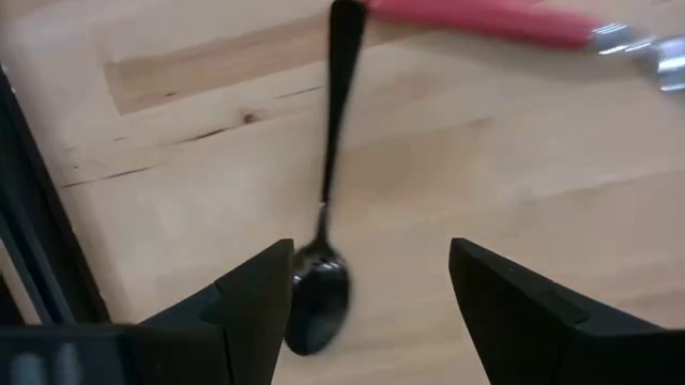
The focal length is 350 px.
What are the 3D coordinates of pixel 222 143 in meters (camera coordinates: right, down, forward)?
(-0.062, -0.026, 0.174)

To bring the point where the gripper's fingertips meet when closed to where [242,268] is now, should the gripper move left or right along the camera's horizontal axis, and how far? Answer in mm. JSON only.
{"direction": "left", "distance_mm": 34}

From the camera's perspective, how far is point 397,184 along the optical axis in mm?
172

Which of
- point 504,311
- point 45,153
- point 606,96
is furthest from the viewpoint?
point 45,153

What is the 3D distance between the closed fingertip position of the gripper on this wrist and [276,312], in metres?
0.037

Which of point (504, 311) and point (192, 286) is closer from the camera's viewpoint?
point (504, 311)

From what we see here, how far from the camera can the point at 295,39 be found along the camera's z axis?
0.523 ft

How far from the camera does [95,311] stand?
0.198 meters

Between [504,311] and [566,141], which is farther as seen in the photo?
[566,141]

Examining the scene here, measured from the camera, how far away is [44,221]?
186 mm

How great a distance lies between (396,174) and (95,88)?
156 millimetres

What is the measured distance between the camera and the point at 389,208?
17.6 centimetres

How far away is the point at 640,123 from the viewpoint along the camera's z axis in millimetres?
157

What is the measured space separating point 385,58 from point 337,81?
0.024 m

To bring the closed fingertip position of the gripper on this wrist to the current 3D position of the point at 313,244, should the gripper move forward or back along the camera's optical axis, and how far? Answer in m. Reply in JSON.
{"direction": "forward", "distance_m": 0.074}

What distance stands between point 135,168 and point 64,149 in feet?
0.128

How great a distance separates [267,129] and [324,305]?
3.83 inches

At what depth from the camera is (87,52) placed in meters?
0.168

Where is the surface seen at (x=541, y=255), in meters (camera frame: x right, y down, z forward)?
(0.100, 0.031, 0.176)

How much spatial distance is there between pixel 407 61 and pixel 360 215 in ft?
0.253

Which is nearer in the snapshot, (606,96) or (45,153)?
(606,96)

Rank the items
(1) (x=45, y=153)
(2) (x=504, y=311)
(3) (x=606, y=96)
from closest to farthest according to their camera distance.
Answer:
(2) (x=504, y=311) < (3) (x=606, y=96) < (1) (x=45, y=153)

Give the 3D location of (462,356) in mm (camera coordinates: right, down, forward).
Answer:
(66, 90, 193)

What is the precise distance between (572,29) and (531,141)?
49 mm

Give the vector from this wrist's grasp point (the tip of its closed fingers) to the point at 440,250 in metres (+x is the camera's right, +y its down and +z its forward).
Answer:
(0.039, 0.010, 0.069)

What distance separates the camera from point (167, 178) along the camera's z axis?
0.180 m

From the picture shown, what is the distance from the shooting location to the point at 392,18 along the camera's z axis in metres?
0.154
